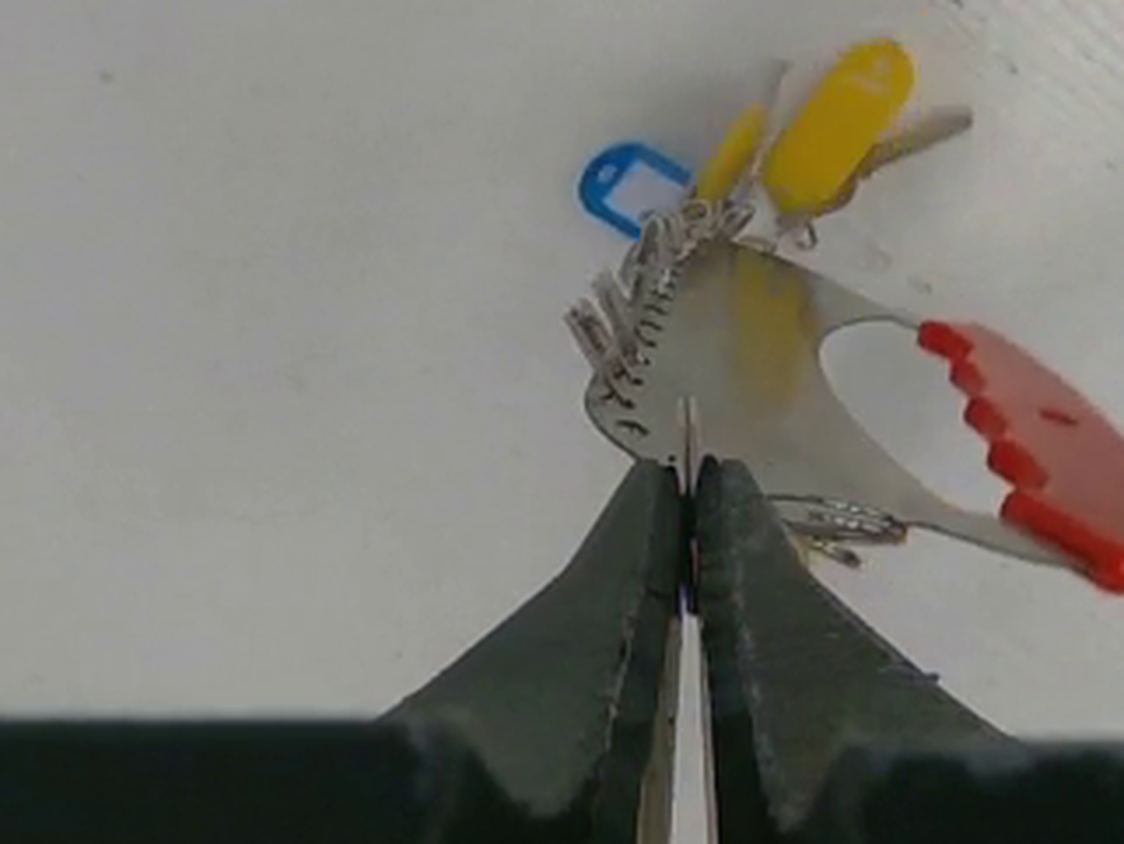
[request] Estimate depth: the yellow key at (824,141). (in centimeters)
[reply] 33.2 cm
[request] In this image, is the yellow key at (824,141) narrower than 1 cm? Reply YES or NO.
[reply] NO
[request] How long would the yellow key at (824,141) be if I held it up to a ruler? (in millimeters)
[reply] 49 mm
